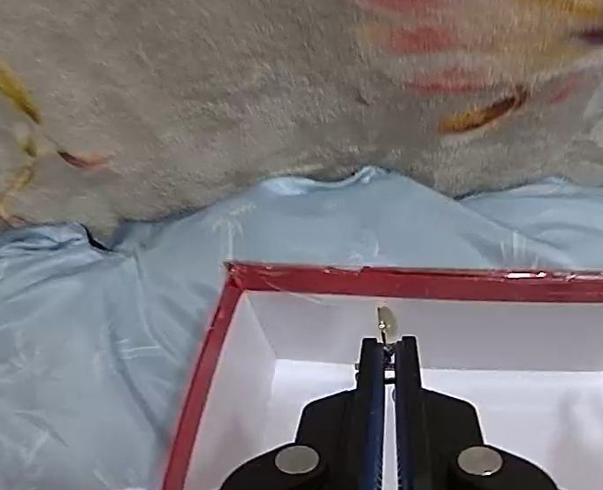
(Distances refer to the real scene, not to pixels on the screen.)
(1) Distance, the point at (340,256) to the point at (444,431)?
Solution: 22.8 cm
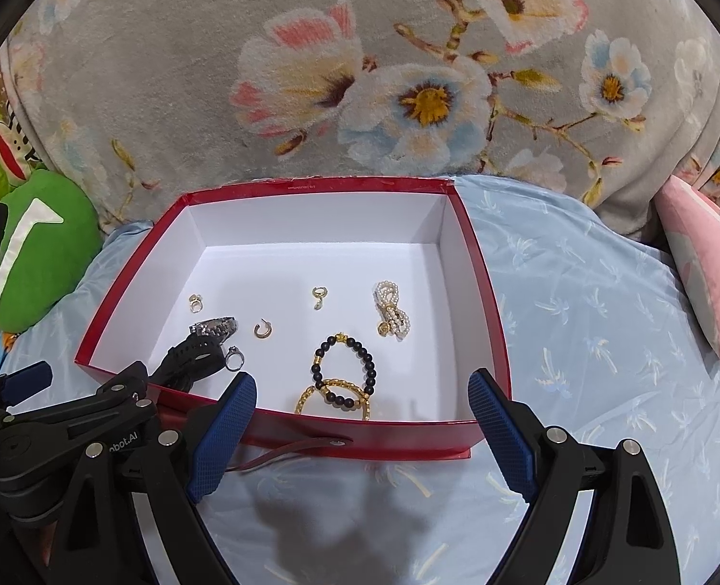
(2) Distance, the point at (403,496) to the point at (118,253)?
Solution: 54.2 cm
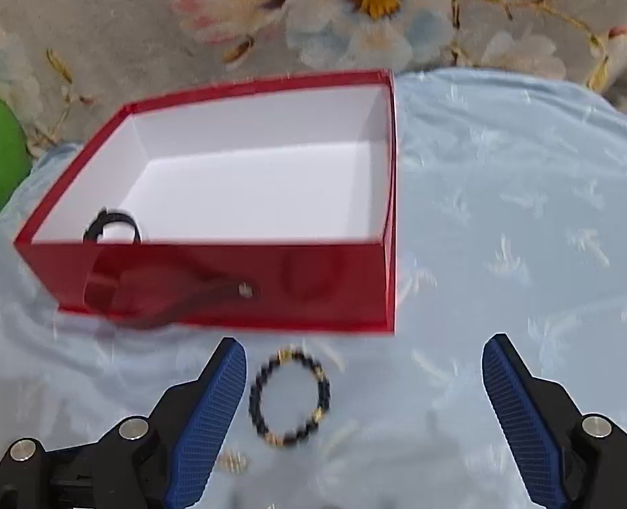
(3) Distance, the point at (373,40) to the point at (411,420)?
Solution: 45.7 cm
